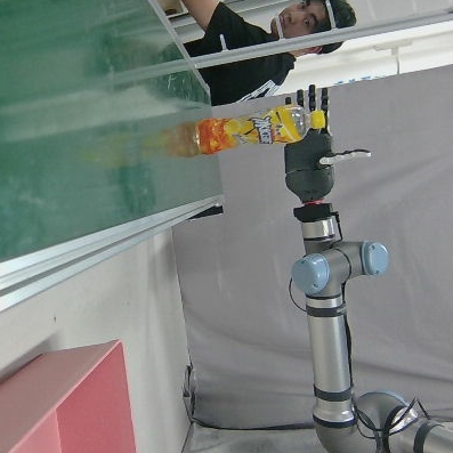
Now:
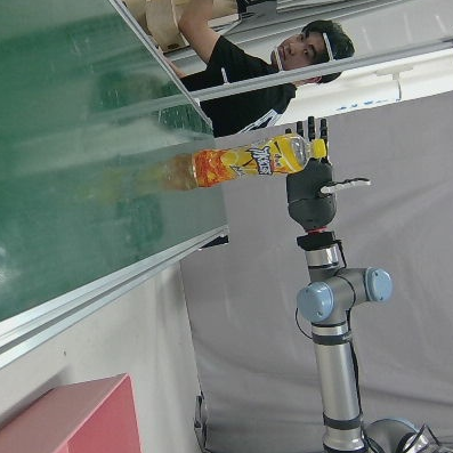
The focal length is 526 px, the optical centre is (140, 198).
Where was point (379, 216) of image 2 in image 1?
[376, 189]
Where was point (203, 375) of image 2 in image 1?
[193, 346]
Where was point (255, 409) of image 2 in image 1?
[244, 380]
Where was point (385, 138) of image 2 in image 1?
[385, 110]
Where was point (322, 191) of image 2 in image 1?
[321, 162]
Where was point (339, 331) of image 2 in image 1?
[333, 303]
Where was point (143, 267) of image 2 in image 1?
[139, 226]
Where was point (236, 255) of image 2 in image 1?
[230, 226]
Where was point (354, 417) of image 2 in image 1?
[345, 389]
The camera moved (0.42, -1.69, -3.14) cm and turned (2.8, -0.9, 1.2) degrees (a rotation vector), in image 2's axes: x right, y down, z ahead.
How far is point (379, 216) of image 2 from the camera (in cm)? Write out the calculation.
Same point in image 1: (376, 189)
Lens distortion: small
Corrected for the turn = (376, 189) rotated by (-2.8, 0.9, -1.2) degrees = (386, 210)
Disparity in x = 386 - 379 = 7 px, too small to triangulate
Depth by eye ≈ 150.5 cm
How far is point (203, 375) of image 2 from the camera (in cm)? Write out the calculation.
Same point in image 1: (193, 346)
Lens distortion: small
Corrected for the turn = (193, 346) rotated by (-2.8, 0.9, -1.2) degrees = (206, 373)
Disparity in x = 206 - 203 = 3 px, too small to triangulate
Depth by eye ≈ 165.1 cm
